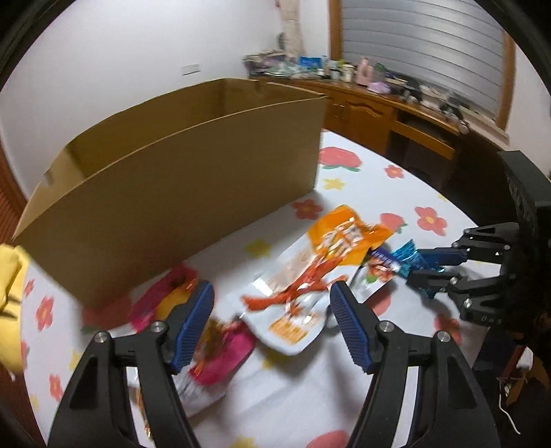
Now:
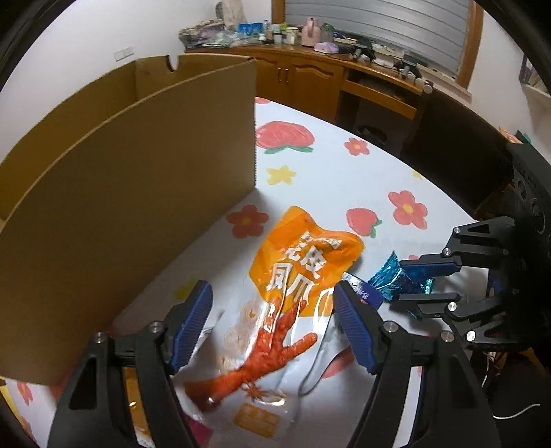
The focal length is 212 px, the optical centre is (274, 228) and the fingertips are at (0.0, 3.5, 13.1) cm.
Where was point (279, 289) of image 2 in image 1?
[325, 246]
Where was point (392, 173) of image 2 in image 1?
[421, 193]
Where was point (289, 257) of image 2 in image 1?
[336, 229]
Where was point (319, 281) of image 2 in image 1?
[356, 247]
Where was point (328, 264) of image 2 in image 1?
[364, 239]
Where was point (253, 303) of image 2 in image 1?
[305, 251]
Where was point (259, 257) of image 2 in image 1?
[314, 228]
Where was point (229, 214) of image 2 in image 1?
[293, 203]
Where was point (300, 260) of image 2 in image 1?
[343, 230]
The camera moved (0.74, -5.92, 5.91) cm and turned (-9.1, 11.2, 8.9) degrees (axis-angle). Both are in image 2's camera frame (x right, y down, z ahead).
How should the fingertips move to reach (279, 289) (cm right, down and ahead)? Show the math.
Match in image 1: (325, 246)
Lens distortion: small
With the camera's turn undone = (325, 246) rotated by (9.1, -11.2, -8.9) degrees = (282, 208)
Disparity in y = 208 - 289 = -81 px
Pixels from centre = 208 - 228 = -20 px
Depth = (focal length * move down - pixels from centre * move ahead) / disparity = (212 * (-5.92) - (-20) * 5.91) / (-81) = (-1255.04 - (-118.2)) / (-81) = -1136.84 / (-81) = 14.0 cm
Right of the camera = (x - centre x) * depth / focal length = (279 - 274) * 14.0 / 212 = 0.3 cm
Down from the camera = (y - centre y) * depth / focal length = (289 - 228) * 14.0 / 212 = 4.0 cm
Offset = (right, down, depth) - fingertips = (0.3, 4.0, 14.0) - (0.0, 3.5, 13.1) = (0.3, 0.5, 0.9) cm
If I closed now, would that point be between the fingertips? maybe
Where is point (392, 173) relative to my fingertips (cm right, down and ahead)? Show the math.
Match in image 1: (421, 193)
Lens distortion: too large to triangulate
Depth by eye: about 23.7 cm
Right of the camera: about 15.3 cm
Down from the camera: about -7.2 cm
Offset = (right, down, depth) - fingertips = (15.3, -7.2, 23.7) - (0.0, 3.5, 13.1) = (15.3, -10.7, 10.6) cm
If I closed now, would that point be between the fingertips? no
